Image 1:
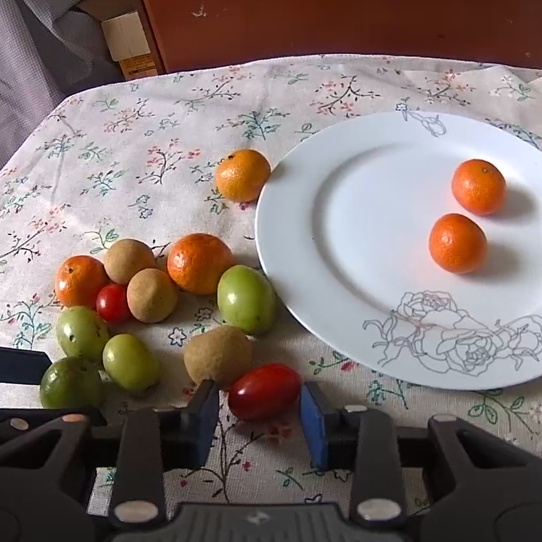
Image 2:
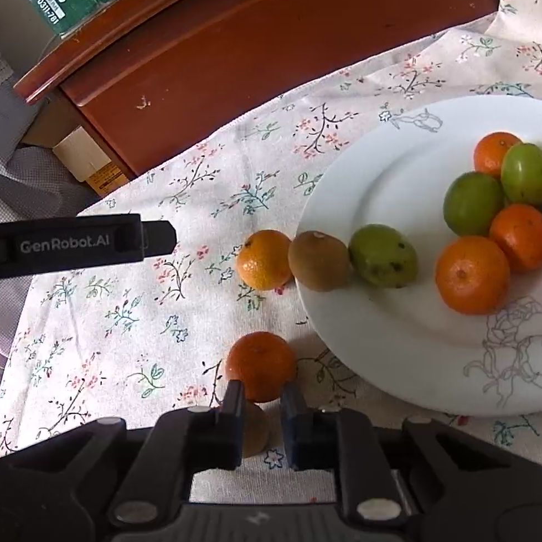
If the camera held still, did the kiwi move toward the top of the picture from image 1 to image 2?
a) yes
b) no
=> a
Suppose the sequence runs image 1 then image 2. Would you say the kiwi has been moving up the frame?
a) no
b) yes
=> b
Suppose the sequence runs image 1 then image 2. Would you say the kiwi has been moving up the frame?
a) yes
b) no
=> a
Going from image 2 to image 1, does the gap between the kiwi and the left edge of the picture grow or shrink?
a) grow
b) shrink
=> b
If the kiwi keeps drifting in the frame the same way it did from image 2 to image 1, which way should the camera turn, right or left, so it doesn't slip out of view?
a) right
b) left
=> b
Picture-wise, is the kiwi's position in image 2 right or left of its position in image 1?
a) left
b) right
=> b
